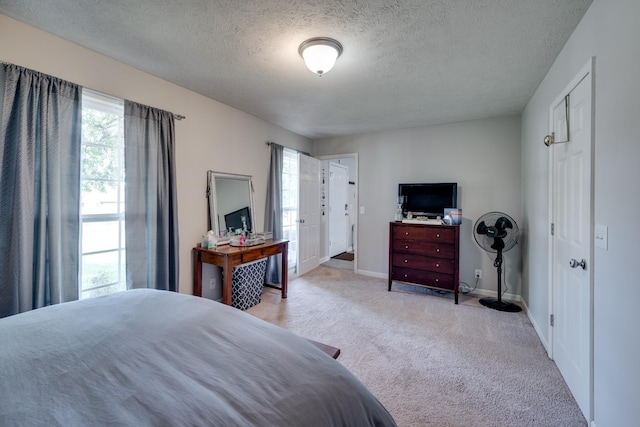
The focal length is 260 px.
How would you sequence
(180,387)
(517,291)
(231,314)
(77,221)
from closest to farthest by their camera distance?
(180,387) → (231,314) → (77,221) → (517,291)

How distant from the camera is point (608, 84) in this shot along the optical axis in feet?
4.39

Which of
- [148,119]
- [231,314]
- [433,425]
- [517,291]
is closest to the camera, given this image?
[231,314]

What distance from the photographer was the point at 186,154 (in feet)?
9.21

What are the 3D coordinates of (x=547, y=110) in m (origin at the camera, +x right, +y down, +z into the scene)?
(2.01, -0.91, 2.32)

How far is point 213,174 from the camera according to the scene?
10.1 ft

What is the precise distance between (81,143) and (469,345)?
143 inches

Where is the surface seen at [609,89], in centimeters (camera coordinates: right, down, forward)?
(146, -63, 133)

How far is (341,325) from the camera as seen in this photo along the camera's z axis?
8.90 feet

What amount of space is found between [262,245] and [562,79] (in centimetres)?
312

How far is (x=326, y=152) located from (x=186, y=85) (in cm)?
264

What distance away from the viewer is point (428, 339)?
245 centimetres

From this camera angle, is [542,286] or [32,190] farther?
[542,286]

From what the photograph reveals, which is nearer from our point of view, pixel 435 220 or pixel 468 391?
pixel 468 391

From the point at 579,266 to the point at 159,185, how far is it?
3.29 meters

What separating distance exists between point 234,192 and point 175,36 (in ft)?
5.85

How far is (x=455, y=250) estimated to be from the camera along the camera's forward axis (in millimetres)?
3322

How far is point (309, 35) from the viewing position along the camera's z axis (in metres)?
1.85

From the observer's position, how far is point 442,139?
12.7 ft

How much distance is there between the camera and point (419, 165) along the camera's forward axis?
4.03m

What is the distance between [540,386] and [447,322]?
98cm

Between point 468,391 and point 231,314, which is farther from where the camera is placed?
point 468,391

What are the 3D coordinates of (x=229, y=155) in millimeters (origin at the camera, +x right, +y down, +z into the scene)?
(-1133, -726, 3299)
